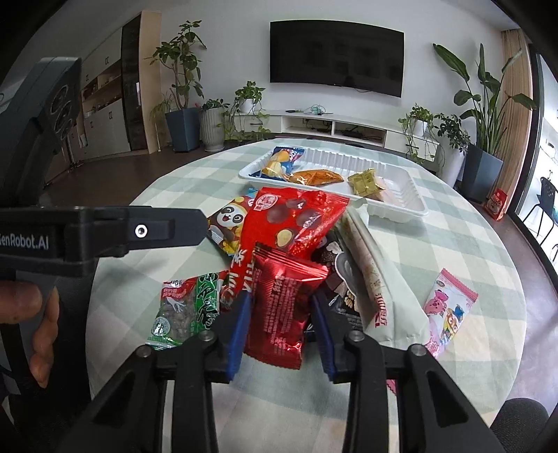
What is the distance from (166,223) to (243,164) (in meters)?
0.365

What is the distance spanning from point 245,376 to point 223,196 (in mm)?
255

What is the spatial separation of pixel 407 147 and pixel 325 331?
82.10 inches

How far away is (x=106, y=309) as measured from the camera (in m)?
0.142

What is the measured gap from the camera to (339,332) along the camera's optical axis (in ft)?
0.263

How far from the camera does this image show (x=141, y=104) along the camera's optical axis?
6.262 feet

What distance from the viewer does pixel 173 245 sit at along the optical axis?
92mm

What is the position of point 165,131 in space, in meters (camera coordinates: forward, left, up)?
(2.276, 1.533, 1.480)

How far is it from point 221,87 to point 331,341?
2.600m

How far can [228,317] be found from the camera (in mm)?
90

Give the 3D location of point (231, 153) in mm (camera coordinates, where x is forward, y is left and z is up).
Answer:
(482, 121, 218)

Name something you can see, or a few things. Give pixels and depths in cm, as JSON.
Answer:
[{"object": "big red bag", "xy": [286, 223], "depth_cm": 14.9}, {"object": "green packet", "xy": [186, 310], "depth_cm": 14.2}, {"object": "small red packet", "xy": [284, 303], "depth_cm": 10.9}, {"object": "white tray", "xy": [401, 209], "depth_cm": 23.2}]

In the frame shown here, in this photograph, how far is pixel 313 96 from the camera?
1.793 meters

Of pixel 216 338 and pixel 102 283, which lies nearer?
pixel 216 338

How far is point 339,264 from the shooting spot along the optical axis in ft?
0.509

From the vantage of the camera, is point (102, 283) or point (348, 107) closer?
point (102, 283)

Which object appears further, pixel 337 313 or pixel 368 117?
pixel 368 117

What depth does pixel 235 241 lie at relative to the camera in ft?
0.631
